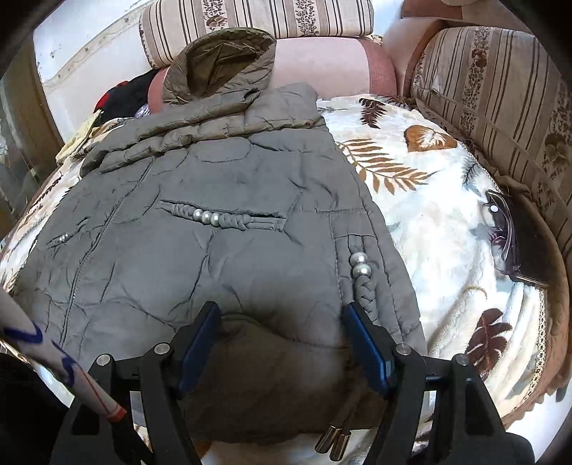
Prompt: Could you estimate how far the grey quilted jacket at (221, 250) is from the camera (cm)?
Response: Its depth is about 16.2 cm.

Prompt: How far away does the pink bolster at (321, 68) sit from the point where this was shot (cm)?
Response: About 47.5 cm from the camera.

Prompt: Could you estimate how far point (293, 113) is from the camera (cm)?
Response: It's roughly 29.4 cm from the lens.

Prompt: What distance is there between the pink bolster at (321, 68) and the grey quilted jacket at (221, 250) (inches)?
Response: 24.7 in or so.

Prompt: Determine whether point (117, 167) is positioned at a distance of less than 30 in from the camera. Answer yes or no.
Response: yes

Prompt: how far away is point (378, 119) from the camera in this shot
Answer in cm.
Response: Somewhere near 37.3 cm.

